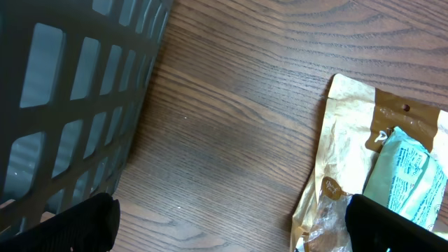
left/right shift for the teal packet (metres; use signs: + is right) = 0.16
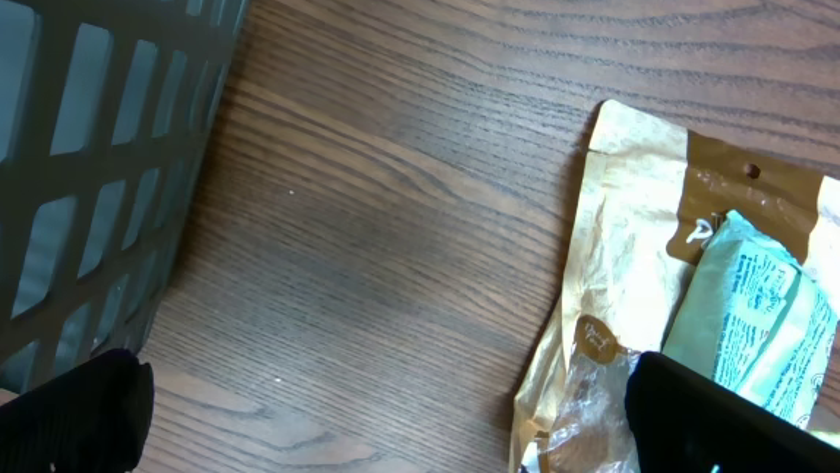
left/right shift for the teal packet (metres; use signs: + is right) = 0.16
